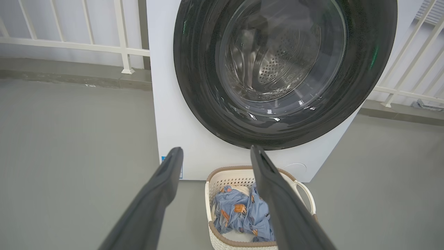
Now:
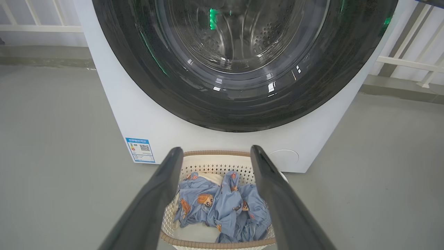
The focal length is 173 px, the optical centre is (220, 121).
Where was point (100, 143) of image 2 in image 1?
[120, 162]
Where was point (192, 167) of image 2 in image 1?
[222, 181]
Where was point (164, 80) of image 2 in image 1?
[215, 108]
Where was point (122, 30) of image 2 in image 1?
[193, 68]
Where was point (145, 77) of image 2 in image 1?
[201, 105]
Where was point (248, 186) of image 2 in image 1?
hidden
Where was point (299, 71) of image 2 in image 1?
[317, 102]
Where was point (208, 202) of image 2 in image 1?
[244, 210]
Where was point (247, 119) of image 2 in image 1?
[276, 138]
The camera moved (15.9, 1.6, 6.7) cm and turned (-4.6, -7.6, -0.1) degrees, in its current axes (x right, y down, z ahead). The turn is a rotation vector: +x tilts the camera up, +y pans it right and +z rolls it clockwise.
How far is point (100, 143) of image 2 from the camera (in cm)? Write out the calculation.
Match in image 1: (120, 162)
Lens distortion: small
With the camera's turn undone = (120, 162) rotated by (4.6, 7.6, 0.1) degrees = (150, 145)
Disparity in x = 150 - 100 = 50 px
Pixels from centre = 150 - 220 = -70 px
Depth = (focal length * move right - pixels from centre * move ahead) / disparity = (173 * 15.9 - (-70) * 6.7) / 50 = (2750.7 - (-469)) / 50 = 3219.7 / 50 = 64.4 cm
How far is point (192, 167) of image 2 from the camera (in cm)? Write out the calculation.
Match in image 1: (222, 181)
Lens distortion: small
With the camera's turn undone = (222, 181) rotated by (4.6, 7.6, 0.1) degrees = (245, 166)
Disparity in x = 245 - 192 = 53 px
Pixels from centre = 245 - 220 = 25 px
Depth = (focal length * move right - pixels from centre * move ahead) / disparity = (173 * 15.9 - 25 * 6.7) / 53 = (2750.7 - 167.5) / 53 = 2583.2 / 53 = 48.7 cm
